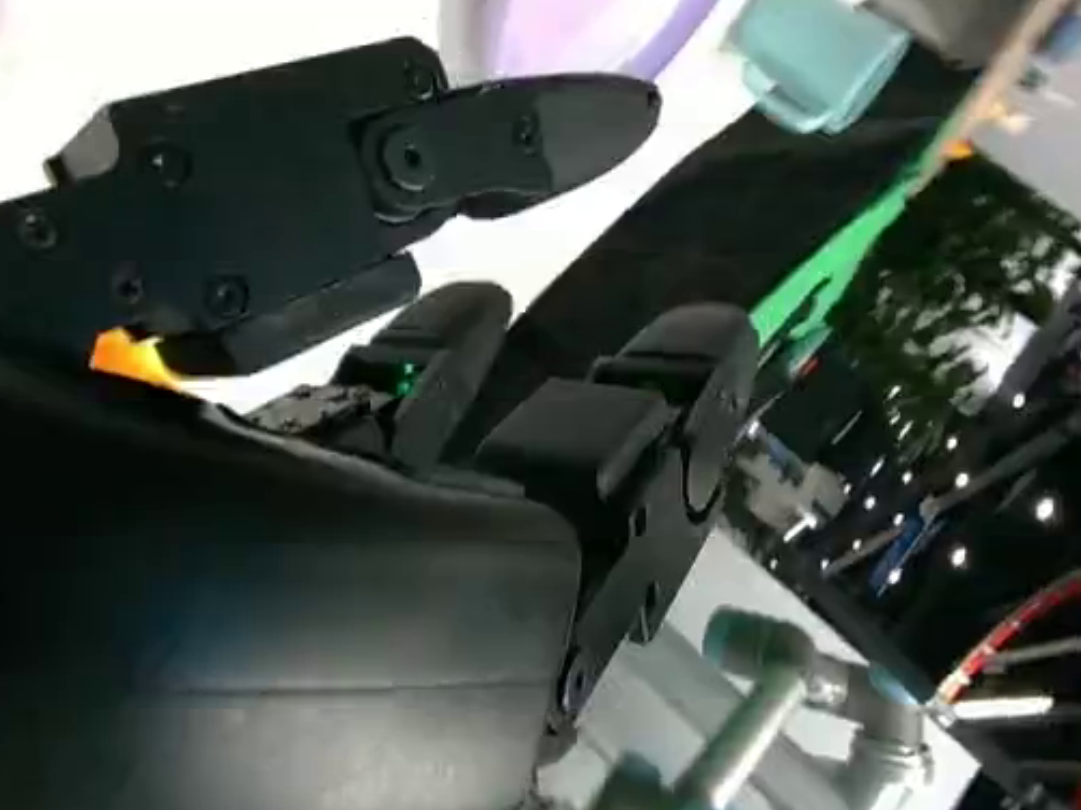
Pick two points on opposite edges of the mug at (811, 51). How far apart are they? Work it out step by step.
Real size ≈ 8.8 cm
Opposite edges: (773, 117), (841, 0)
Apparent size = sqrt((841 - 773)^2 + (117 - 0)^2) = 135 px
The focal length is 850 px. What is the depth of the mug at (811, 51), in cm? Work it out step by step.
Depth = focal length * real size / apparent size = 850 * 8.8 / 135 = 55.4 cm
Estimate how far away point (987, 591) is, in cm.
526.3
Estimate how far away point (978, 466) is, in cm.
530.1
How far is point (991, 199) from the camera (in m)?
3.93
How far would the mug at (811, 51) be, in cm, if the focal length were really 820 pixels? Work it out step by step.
Depth = focal length * real size / apparent size = 820 * 8.8 / 135 = 53.5 cm
